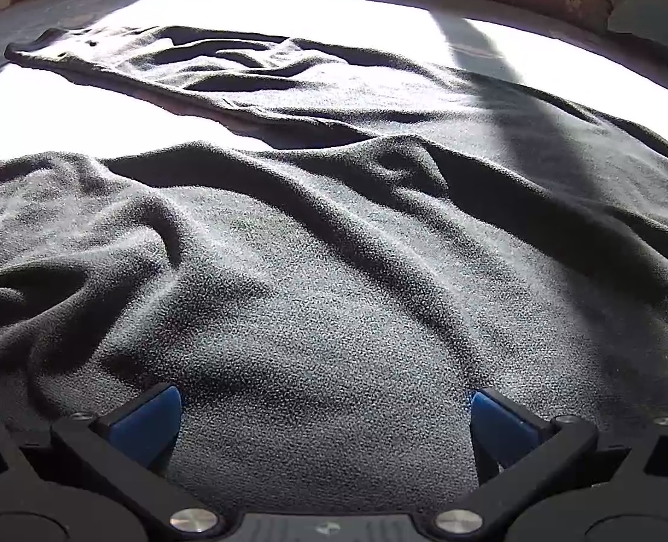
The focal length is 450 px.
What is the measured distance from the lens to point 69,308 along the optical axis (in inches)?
6.31

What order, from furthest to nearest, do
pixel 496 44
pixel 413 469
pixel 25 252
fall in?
1. pixel 496 44
2. pixel 25 252
3. pixel 413 469

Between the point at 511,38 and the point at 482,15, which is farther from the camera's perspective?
the point at 482,15

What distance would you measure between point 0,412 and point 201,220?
0.405ft

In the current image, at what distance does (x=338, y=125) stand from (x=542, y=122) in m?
0.17

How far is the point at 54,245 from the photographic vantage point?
0.19 metres

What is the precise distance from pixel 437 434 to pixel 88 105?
342 millimetres

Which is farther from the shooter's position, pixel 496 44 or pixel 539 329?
pixel 496 44

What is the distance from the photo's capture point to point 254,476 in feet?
0.42

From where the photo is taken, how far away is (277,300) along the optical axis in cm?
17.6

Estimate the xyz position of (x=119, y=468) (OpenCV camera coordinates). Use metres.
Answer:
(-0.037, 0.034, 0.066)

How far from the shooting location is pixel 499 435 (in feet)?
0.34

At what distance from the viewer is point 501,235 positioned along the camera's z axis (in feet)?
0.69

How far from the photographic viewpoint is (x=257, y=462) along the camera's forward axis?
133 mm

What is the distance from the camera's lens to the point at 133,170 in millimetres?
233

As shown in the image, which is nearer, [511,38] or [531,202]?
[531,202]

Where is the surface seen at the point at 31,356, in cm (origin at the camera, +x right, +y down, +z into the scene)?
(-12.2, 3.3, 14.9)

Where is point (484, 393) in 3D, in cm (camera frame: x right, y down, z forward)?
(4.2, 3.4, 11.7)

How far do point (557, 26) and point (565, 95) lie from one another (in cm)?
41.9

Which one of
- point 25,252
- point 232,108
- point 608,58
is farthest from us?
point 608,58

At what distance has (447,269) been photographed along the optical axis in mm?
196

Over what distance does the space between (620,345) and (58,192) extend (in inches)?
11.63

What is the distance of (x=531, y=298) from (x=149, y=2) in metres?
0.72
